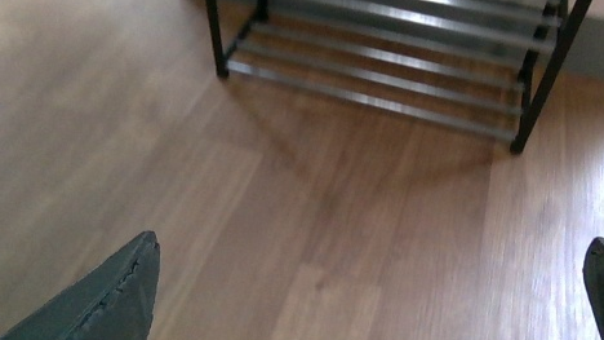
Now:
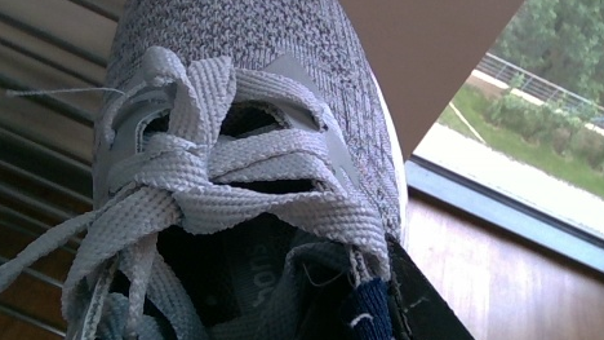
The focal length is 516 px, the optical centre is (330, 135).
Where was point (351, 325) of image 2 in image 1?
on the gripper
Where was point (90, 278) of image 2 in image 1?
on the gripper
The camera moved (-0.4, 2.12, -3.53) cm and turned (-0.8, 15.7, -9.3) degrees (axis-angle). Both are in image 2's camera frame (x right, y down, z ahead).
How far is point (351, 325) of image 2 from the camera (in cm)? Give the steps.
Same point in image 1: it moves with the camera, so can't triangulate
Estimated depth ~ 7.0 cm
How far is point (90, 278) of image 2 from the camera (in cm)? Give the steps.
Same point in image 1: it moves with the camera, so can't triangulate
Estimated depth ~ 8.4 cm
